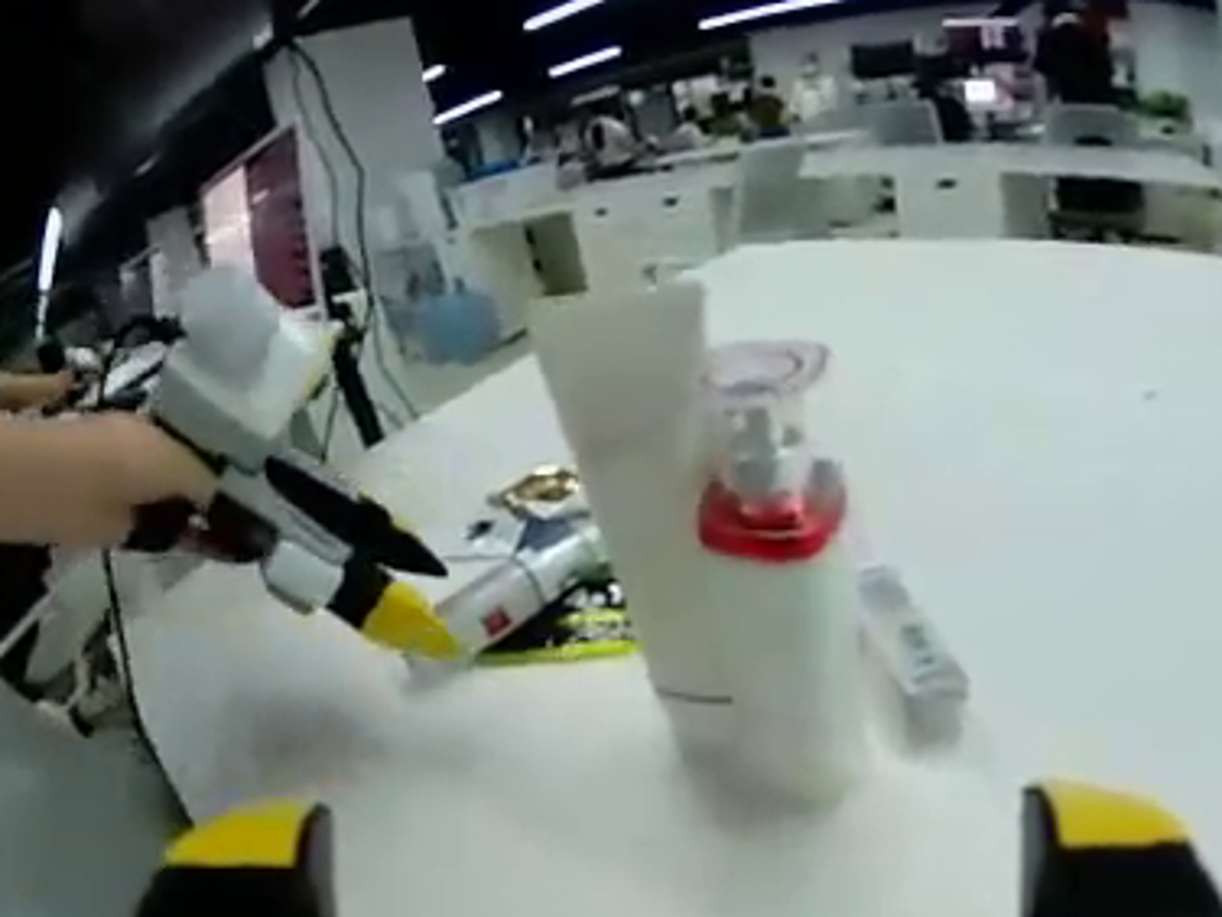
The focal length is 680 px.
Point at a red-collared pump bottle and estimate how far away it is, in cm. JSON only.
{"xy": [768, 596], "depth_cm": 18.6}
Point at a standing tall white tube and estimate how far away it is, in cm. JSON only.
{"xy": [635, 489], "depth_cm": 21.8}
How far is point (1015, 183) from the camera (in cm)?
203.9
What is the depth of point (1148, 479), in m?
0.351
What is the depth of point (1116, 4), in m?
3.380
